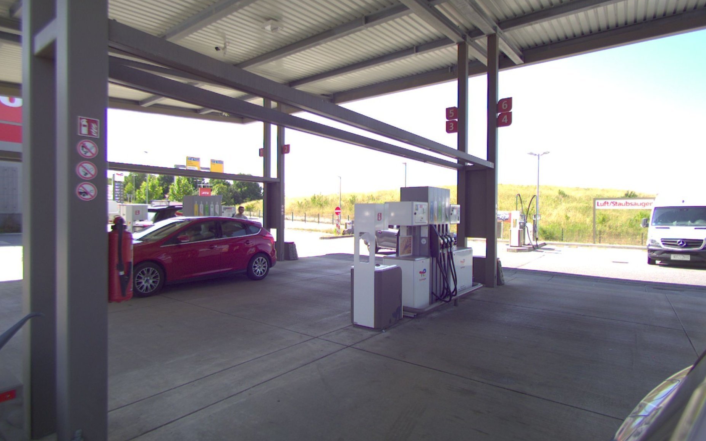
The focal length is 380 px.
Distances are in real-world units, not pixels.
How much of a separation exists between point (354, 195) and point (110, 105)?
198ft

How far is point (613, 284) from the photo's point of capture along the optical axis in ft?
30.3

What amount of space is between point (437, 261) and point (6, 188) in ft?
88.0

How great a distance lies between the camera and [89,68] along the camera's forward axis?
209 centimetres

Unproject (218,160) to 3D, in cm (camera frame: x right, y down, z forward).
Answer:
(-2151, -933, 6017)

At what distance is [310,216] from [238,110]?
5228 cm

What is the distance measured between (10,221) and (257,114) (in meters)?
26.3

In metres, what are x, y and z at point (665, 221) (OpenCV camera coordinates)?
(11.37, 0.02, 13.93)

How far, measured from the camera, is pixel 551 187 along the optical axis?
64234 mm

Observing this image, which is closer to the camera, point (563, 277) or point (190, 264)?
point (190, 264)

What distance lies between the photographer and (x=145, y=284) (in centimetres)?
675

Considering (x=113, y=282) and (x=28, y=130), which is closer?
(x=113, y=282)

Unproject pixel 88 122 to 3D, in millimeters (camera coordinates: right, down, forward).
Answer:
(-1492, -532, 2108)

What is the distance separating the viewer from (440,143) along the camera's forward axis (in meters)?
6.04

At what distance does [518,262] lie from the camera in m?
13.2

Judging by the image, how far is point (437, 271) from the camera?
252 inches

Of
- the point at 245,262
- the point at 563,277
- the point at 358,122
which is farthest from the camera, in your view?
the point at 563,277

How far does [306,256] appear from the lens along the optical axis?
14.3m

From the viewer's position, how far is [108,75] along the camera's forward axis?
218cm

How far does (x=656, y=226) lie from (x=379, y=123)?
14.1m

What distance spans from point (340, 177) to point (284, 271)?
80.2 feet

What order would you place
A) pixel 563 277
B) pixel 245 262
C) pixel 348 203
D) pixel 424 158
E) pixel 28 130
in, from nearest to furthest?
1. pixel 424 158
2. pixel 245 262
3. pixel 563 277
4. pixel 28 130
5. pixel 348 203

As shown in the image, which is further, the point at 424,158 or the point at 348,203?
the point at 348,203
